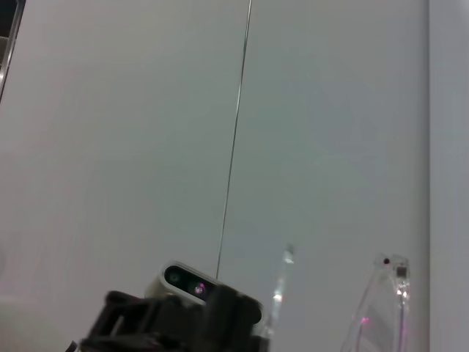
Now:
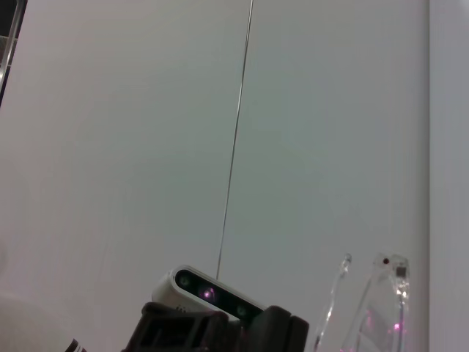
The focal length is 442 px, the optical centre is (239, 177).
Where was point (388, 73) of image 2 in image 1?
[388, 73]
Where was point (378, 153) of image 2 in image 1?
[378, 153]
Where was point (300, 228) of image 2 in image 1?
[300, 228]
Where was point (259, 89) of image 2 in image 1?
[258, 89]
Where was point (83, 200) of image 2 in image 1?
[81, 200]
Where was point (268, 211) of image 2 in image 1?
[267, 211]
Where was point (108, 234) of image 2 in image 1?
[107, 234]
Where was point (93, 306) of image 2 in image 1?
[92, 307]
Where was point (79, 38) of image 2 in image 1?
[78, 38]
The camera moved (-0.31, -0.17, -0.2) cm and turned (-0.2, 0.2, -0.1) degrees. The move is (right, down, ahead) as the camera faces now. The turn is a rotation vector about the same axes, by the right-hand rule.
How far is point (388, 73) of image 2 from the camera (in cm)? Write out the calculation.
Match in image 1: (388, 73)
Lens distortion: small
Without the rotation = (388, 73) rotated by (0.2, -0.2, 0.1) degrees = (387, 72)
Parallax in x = 387 - 388 = -1 px, too small to triangulate
Estimated depth ~ 72.4 cm
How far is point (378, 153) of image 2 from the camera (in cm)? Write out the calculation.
Match in image 1: (378, 153)
Lens distortion: small
Without the rotation = (378, 153) rotated by (0.2, -0.2, 0.1) degrees = (376, 152)
Parallax in x = 376 - 378 = -2 px, too small to triangulate
Estimated depth ~ 69.0 cm
